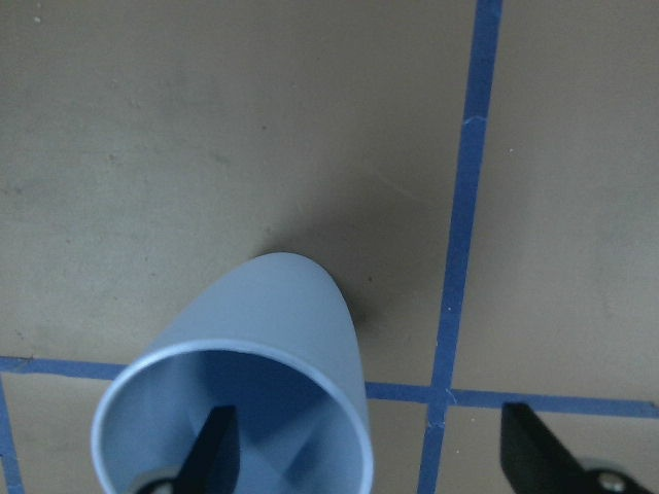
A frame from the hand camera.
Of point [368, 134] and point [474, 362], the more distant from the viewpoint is point [474, 362].
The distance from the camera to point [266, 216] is 21.6 cm.
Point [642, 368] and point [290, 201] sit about 18.6 cm from each other.
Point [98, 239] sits 22.5 cm from the camera.
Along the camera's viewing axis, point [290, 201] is 21.3 cm out.
